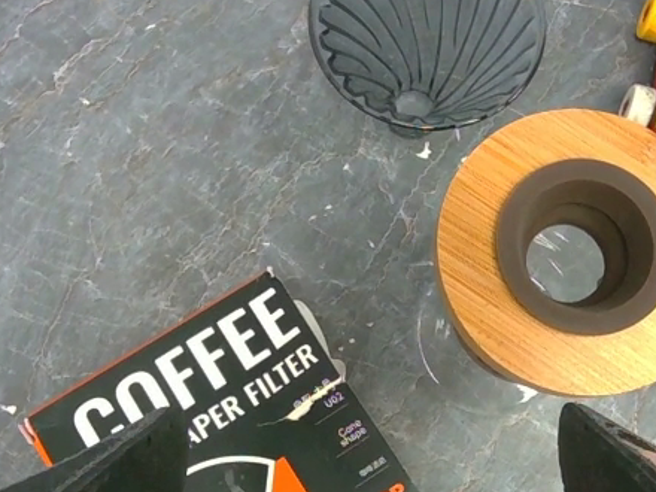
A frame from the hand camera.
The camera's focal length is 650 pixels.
- Looking at the image, how far left or right of the fingertips is the box near (300, 491)?
A) 3 centimeters to the right B) 3 centimeters to the left
- B) 3 centimeters to the left
- How far forward, along the gripper's axis, is the box near (300, 491) from the tips of the jaws?
A) 9 centimeters B) 5 centimeters C) 17 centimeters
- B) 5 centimeters
